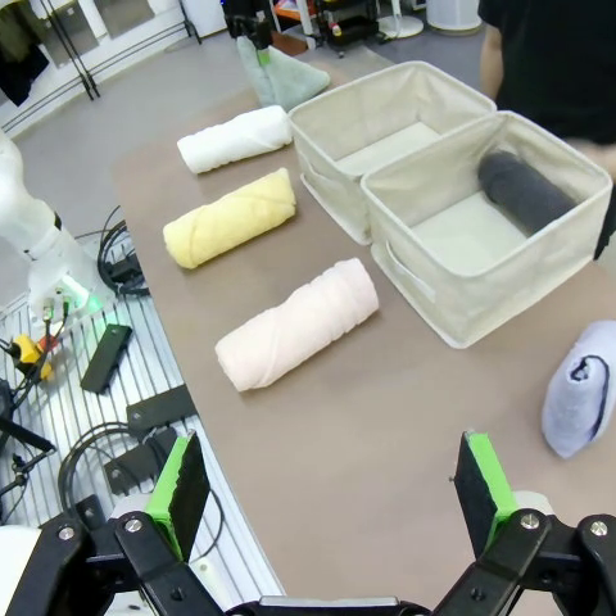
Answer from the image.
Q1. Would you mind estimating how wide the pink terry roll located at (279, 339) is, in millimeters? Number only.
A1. 74

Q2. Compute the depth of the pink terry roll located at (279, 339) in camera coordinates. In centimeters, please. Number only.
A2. 56.5

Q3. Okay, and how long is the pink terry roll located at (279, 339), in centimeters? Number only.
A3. 21.4

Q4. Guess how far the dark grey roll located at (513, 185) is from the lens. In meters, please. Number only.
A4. 0.626

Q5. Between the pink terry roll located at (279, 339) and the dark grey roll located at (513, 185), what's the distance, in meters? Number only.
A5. 0.405

